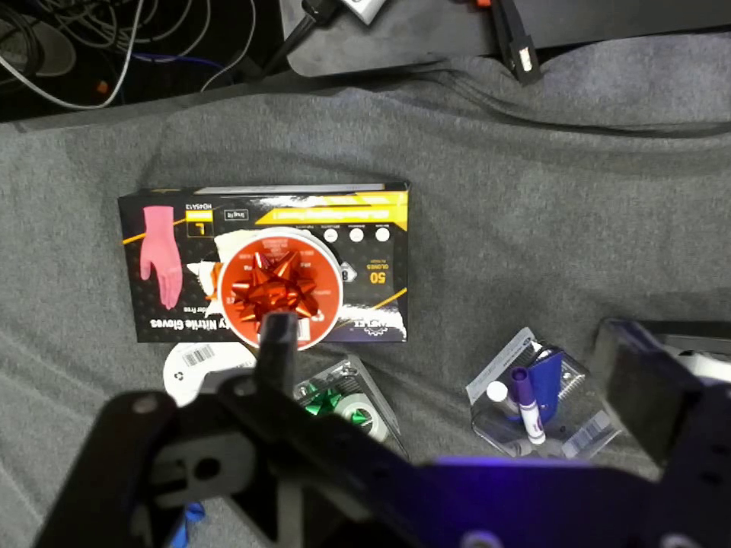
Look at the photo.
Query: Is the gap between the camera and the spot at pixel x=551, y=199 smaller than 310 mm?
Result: No
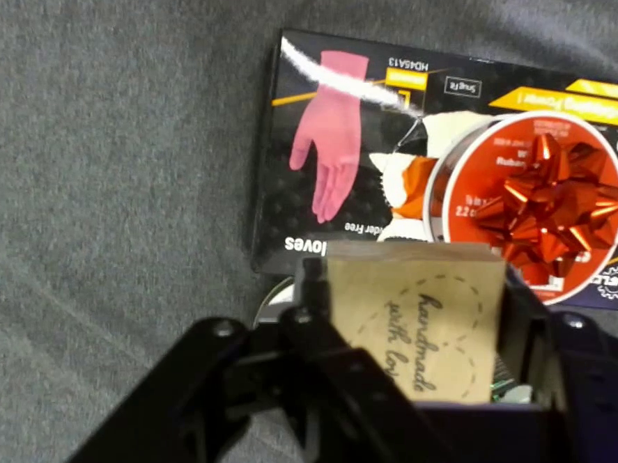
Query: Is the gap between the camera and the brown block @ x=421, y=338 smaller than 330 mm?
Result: Yes
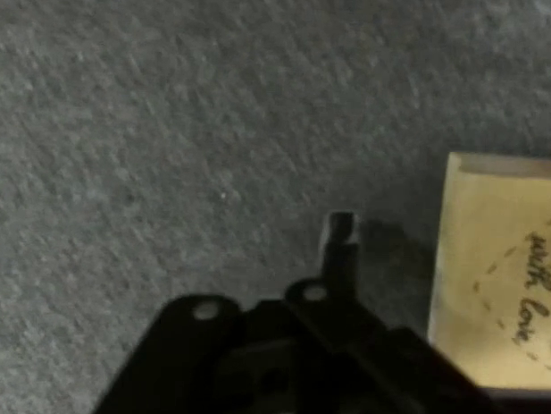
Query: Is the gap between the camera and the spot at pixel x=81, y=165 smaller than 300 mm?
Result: Yes
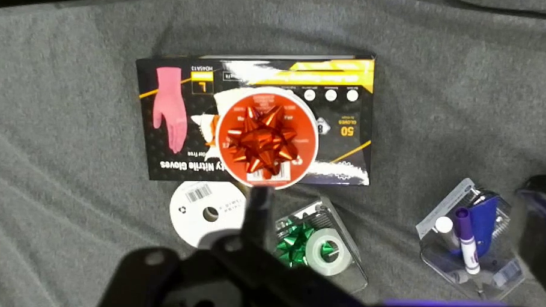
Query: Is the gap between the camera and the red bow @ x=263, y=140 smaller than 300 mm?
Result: No
